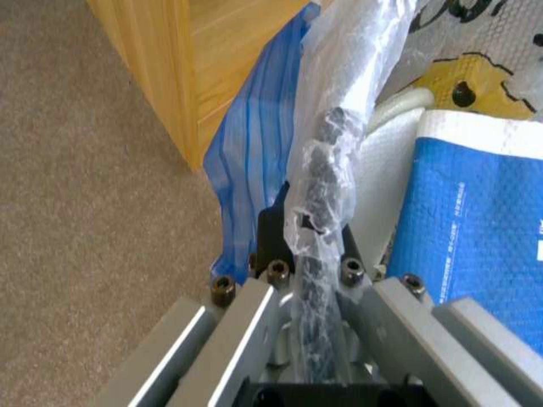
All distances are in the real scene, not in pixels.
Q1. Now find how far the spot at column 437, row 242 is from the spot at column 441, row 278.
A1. 0.014 m.

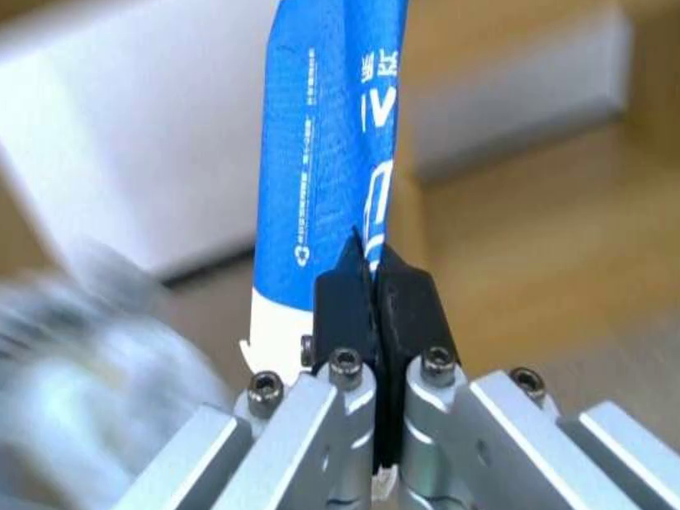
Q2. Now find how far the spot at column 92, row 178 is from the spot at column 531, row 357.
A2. 0.973 m.

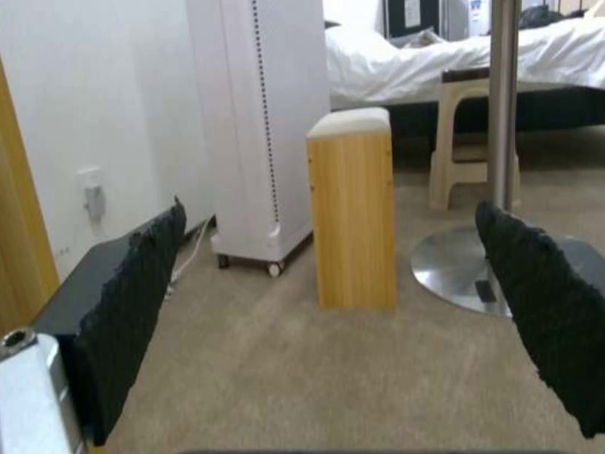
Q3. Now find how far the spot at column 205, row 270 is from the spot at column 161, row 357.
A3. 0.444 m.

